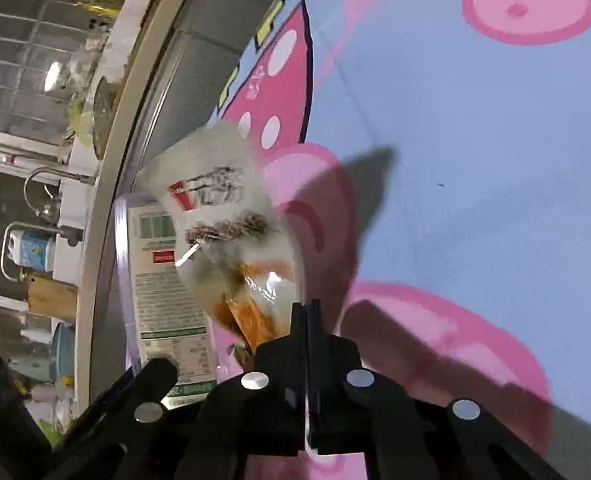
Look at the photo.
What's the camera's distance to the surface at (62, 256)? In inches, please. Just the number.
44.1
need distance the surface at (137, 28) to the surface at (13, 260)
In inches, please. Just the number.
42.2
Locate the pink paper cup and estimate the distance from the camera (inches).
not in frame
